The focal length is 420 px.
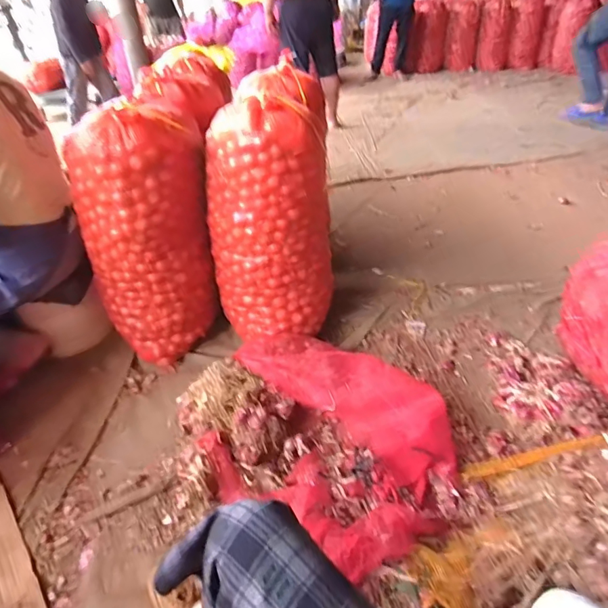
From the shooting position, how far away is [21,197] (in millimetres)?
1112

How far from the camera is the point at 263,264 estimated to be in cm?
122.6

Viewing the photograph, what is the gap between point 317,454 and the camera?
108.6 cm

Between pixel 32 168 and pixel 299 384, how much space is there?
907 mm

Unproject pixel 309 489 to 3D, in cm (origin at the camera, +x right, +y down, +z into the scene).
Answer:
(1.3, 43.0, 98.1)

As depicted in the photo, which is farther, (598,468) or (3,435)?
(3,435)

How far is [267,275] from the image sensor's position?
1.244 metres

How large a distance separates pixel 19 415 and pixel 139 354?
14.25 inches

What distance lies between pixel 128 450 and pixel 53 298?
0.529 meters

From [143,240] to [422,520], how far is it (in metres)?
0.967

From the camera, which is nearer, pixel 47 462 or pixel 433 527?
pixel 433 527

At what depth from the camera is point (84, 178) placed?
3.498 ft

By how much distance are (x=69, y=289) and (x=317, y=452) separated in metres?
0.899

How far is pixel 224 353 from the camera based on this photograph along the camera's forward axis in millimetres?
1438

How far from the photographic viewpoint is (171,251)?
4.007ft

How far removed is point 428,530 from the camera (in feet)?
2.930

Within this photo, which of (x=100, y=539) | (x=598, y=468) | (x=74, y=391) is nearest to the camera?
(x=598, y=468)

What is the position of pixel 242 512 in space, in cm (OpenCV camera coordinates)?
(-7.6, 25.6, 51.8)

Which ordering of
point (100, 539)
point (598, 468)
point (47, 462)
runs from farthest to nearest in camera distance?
point (47, 462) → point (100, 539) → point (598, 468)

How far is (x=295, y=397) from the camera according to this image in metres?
1.159

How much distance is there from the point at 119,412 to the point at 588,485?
1.169 m

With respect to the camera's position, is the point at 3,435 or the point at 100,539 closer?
the point at 100,539

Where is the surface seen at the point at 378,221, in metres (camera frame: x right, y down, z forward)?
(0.397, -0.444, 2.264)
